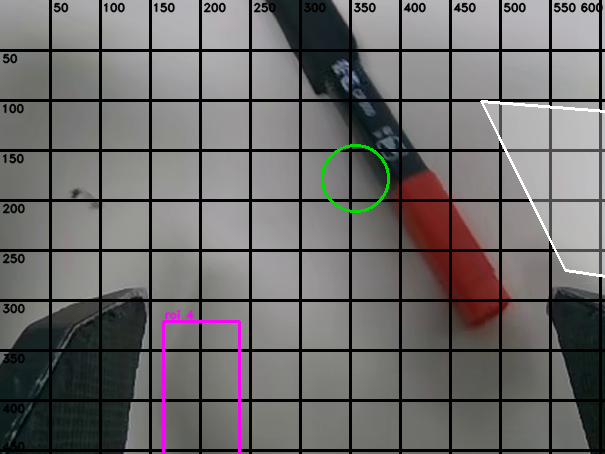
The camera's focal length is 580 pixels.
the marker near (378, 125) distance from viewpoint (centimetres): 13
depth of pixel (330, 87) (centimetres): 14
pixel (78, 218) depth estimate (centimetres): 13
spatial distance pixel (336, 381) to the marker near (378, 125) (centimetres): 6
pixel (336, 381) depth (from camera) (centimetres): 11
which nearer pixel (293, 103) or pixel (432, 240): pixel (432, 240)
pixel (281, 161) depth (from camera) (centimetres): 13
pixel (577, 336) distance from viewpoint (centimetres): 9
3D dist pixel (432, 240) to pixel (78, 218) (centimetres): 8
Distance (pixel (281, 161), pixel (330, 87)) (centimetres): 2
